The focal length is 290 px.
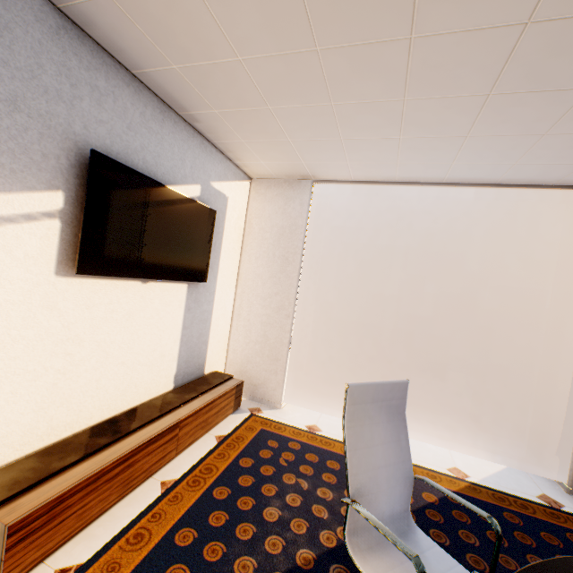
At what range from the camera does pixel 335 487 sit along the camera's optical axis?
241cm

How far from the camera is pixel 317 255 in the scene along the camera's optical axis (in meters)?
4.10

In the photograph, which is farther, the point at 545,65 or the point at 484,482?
the point at 484,482

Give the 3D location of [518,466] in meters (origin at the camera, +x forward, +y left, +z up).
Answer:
(3.15, -2.56, -1.99)

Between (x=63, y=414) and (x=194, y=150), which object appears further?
(x=194, y=150)

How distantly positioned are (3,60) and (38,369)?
1.69 m

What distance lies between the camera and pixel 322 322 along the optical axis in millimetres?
60906

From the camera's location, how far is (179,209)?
2.64 metres

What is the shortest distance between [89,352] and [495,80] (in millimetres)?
3179

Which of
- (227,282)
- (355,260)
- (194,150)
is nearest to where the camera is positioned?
(194,150)

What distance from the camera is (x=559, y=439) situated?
9.93ft

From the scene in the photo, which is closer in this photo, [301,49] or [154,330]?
[301,49]

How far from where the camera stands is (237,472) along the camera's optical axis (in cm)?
242

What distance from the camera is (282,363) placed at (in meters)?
3.76

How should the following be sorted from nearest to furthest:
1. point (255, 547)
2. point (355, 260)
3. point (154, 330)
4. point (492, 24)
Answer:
point (492, 24), point (255, 547), point (154, 330), point (355, 260)

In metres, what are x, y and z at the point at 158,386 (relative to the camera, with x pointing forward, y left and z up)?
(2.83, 1.26, -0.99)

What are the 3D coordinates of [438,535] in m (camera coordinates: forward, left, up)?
(2.06, -1.09, -1.79)

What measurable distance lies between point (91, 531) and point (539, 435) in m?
4.30

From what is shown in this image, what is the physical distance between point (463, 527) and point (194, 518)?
6.51 feet

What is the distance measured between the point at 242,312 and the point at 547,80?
3.49 metres

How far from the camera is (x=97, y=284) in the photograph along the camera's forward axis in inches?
81.5

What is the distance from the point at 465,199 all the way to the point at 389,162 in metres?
1.38

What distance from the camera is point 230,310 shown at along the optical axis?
13.0ft
